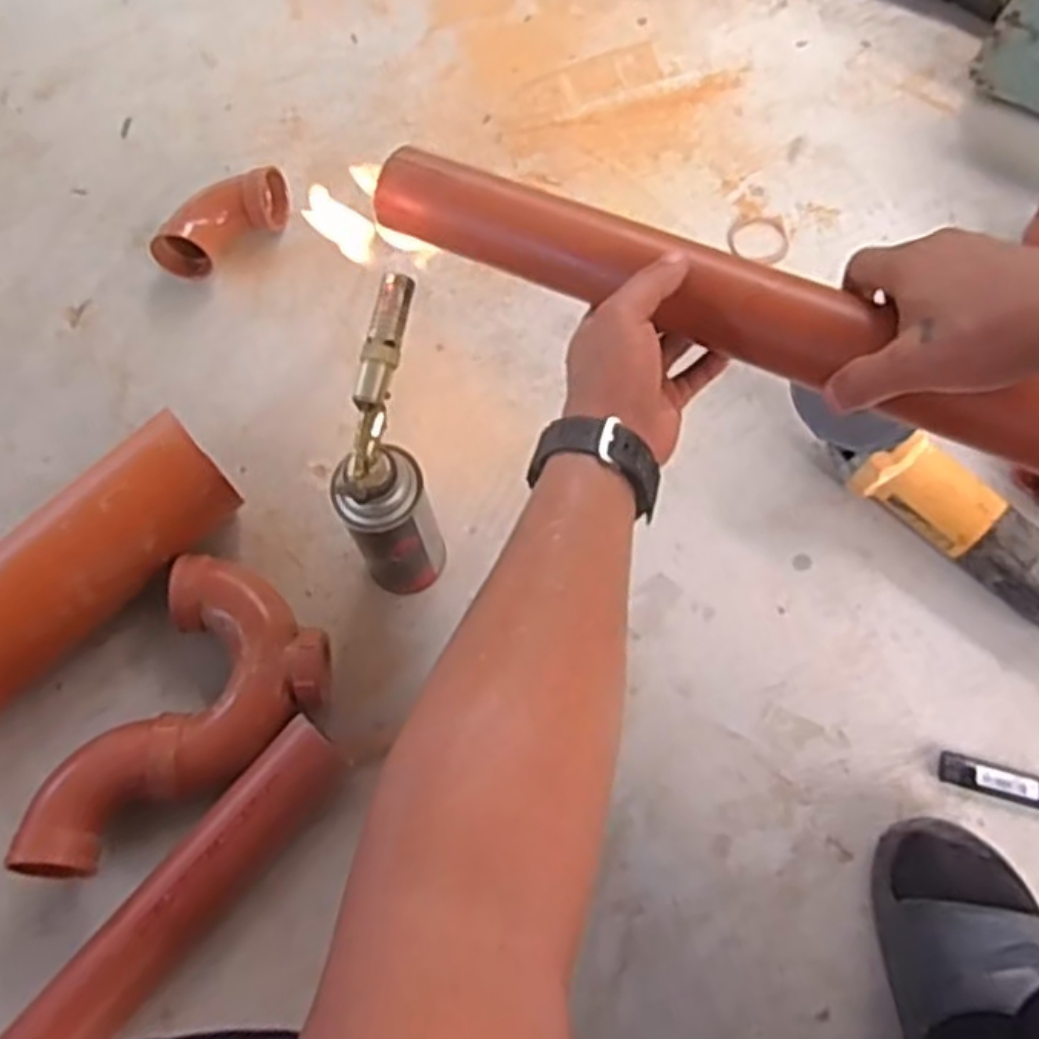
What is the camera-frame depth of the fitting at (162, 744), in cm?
72.6
